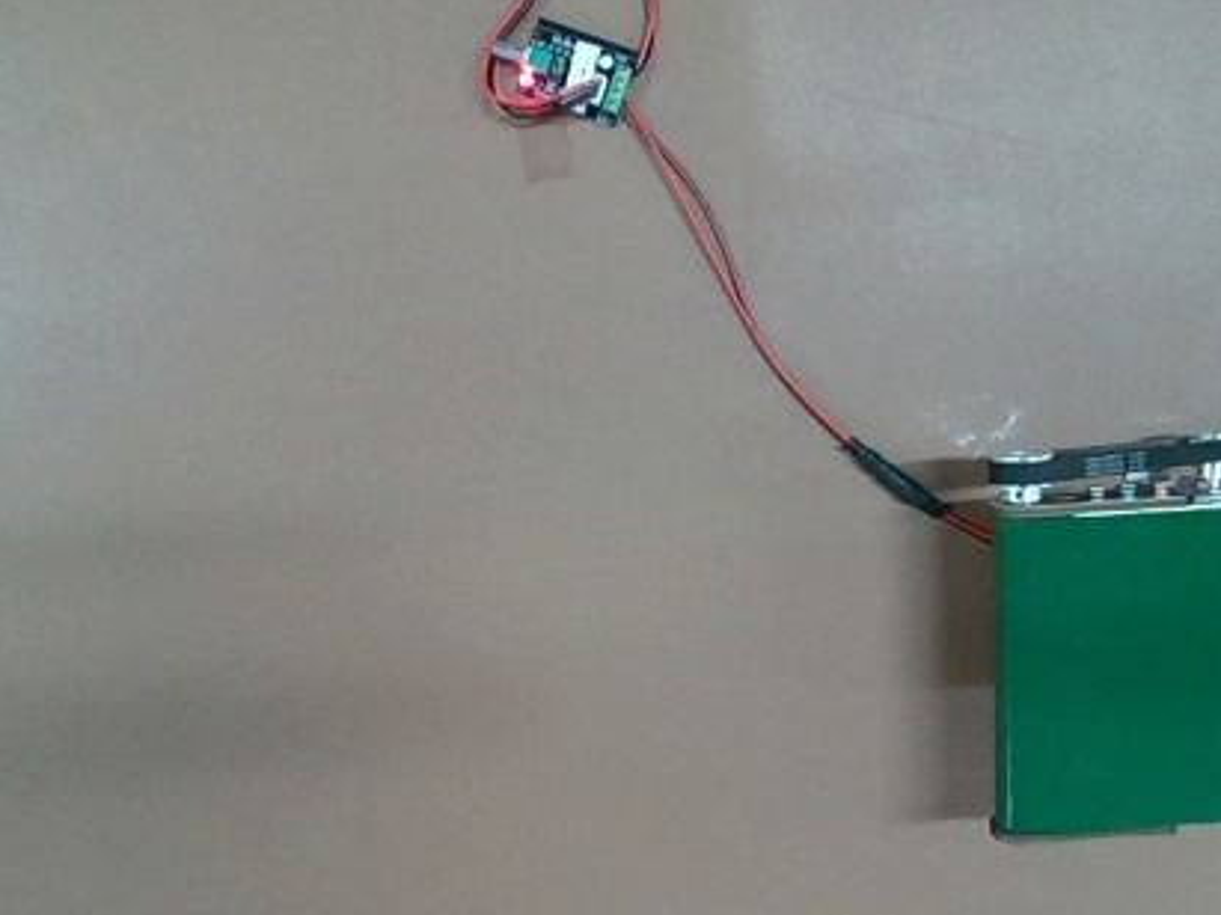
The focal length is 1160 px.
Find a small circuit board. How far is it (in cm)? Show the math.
Pixel: (571, 57)
Edge pixels: (527, 57), (629, 90)
Span in pixels = √((629 - 527)² + (90 - 57)²) = 107 px
Actual span ≈ 4.9 cm
Distance from the camera = focal length · actual span / span in pixels = 1160 · 4.9 / 107 = 53.1 cm
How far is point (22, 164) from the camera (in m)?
0.54
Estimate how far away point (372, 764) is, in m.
0.59
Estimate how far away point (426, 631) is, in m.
0.58
